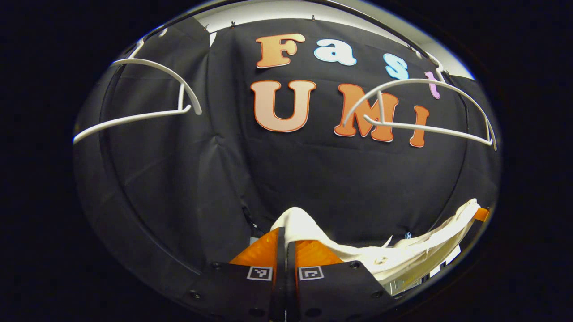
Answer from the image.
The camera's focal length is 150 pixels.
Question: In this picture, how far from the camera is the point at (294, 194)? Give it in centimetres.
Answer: 82.2 centimetres.

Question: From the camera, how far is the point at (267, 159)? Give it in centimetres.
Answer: 78.5 centimetres.

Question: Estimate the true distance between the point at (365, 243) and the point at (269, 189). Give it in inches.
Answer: 36.0 inches.

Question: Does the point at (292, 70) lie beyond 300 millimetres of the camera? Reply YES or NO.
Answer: YES.

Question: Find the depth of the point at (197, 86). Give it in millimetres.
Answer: 548 millimetres.

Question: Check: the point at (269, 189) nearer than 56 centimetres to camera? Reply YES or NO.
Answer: NO.

